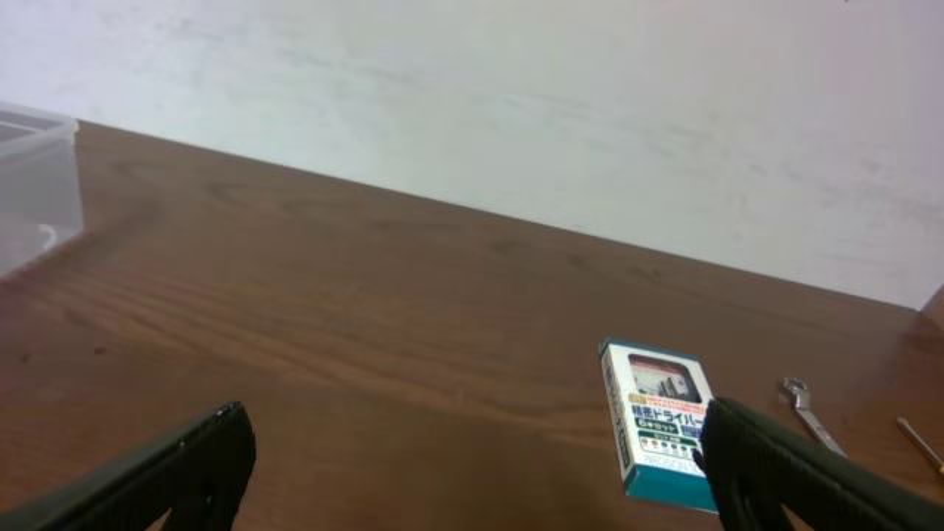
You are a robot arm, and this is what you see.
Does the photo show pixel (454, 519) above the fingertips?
No.
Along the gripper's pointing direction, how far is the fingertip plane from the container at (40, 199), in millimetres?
272 mm.
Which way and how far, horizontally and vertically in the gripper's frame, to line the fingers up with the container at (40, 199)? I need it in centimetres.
Left by 32.5 cm and down by 3.4 cm.
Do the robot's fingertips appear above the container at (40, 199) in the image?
No.
